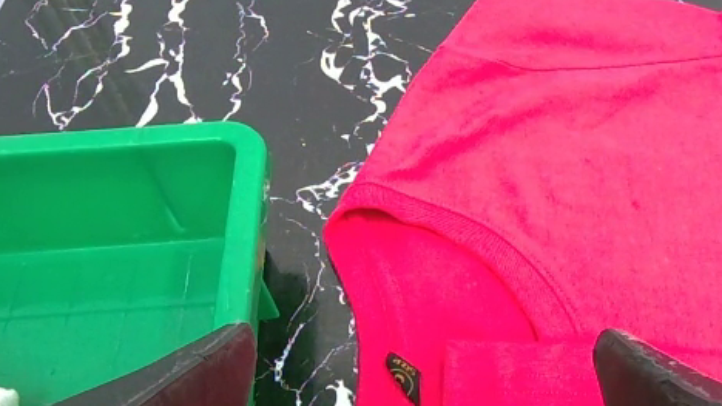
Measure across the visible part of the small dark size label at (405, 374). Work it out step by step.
Real size: about 1.9 cm
Opposite edges: (389, 353), (419, 393)
Size in pixels = sqrt((419 - 389)^2 + (393 - 353)^2) = 50 px
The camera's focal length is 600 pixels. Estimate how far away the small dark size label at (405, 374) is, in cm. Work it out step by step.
Depth = focal length * real size / size in pixels = 600 * 1.9 / 50 = 22.8 cm
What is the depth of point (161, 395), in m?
0.101
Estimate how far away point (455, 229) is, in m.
0.280
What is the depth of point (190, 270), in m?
0.270
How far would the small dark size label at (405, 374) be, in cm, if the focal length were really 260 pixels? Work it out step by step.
Depth = focal length * real size / size in pixels = 260 * 1.9 / 50 = 9.9 cm
